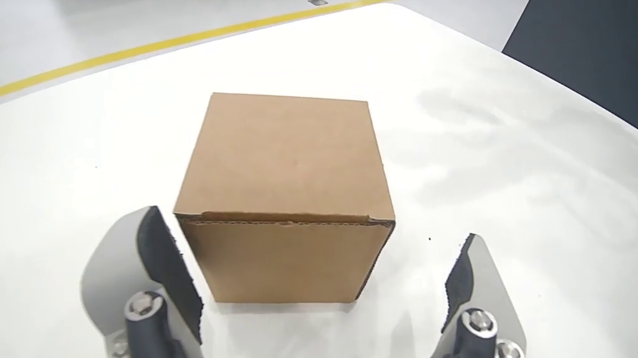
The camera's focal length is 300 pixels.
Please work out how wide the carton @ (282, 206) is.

Around 3.3 in

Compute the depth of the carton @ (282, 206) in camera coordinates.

Around 4.4 in

